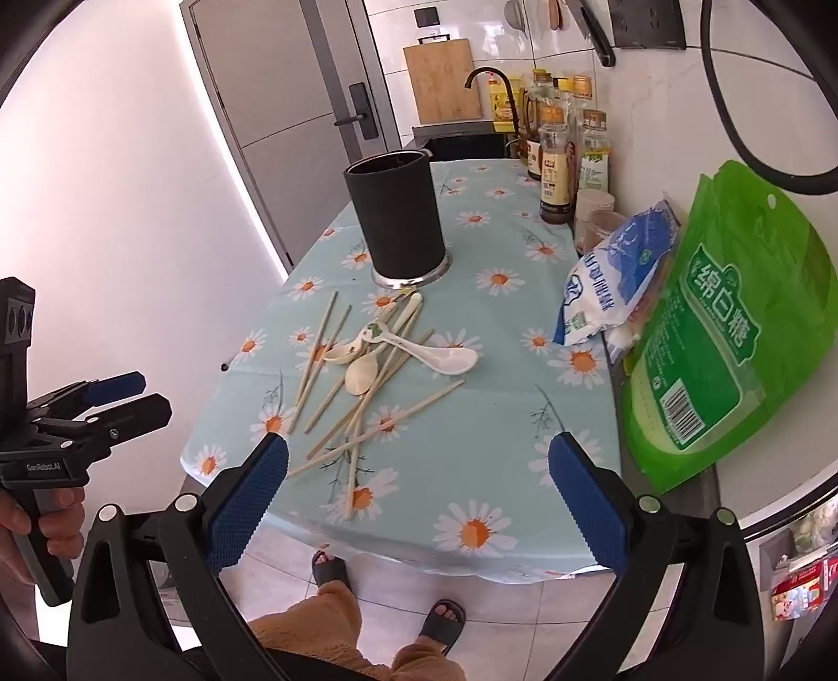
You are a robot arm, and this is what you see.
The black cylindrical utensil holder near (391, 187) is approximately 10.0 centimetres in width.
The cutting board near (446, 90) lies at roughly 96.1 centimetres from the camera.
